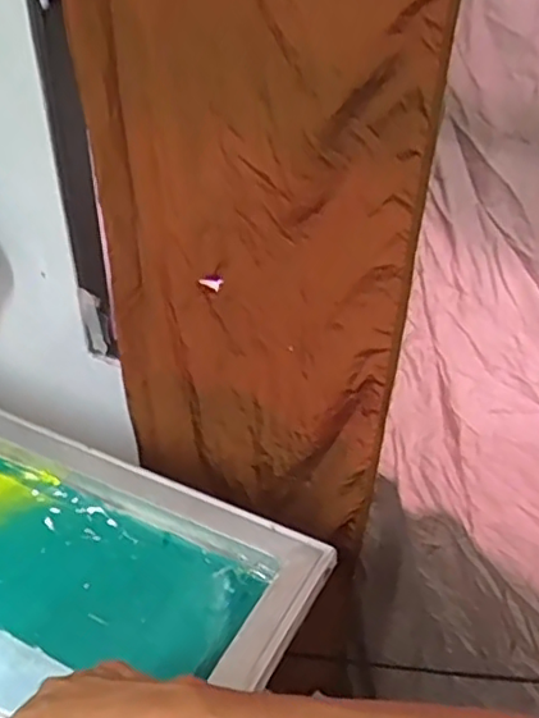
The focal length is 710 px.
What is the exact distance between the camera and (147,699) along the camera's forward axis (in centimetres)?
36.7

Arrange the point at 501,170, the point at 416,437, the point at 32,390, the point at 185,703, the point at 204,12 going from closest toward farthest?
1. the point at 185,703
2. the point at 501,170
3. the point at 204,12
4. the point at 416,437
5. the point at 32,390

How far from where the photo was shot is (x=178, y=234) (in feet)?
2.71

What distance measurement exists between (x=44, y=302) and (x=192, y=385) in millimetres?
258

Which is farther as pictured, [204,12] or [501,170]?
[204,12]

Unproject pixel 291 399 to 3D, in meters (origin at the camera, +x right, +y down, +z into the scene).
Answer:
(0.026, 0.051, 0.857)

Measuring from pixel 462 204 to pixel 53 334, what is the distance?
651 mm

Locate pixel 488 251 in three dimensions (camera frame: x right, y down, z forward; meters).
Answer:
(0.182, -0.088, 0.612)

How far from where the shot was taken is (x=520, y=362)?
2.118ft

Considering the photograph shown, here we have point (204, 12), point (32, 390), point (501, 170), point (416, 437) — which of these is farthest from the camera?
point (32, 390)

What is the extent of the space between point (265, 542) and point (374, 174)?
0.35 metres

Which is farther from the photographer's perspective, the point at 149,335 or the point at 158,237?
the point at 149,335

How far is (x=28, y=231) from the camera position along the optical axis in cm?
95.7

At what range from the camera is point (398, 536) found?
0.88 metres

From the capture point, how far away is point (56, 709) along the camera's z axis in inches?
15.11

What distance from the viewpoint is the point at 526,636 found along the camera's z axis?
2.541 ft

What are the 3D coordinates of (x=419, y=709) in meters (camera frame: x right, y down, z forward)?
(0.075, 0.174, 0.338)

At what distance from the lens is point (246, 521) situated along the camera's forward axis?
2.132 feet

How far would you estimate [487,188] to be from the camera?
0.59 metres

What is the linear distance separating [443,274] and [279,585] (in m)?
0.31

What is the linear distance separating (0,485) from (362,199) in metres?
0.46

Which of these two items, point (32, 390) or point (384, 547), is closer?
point (384, 547)

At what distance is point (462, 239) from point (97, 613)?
0.45 metres
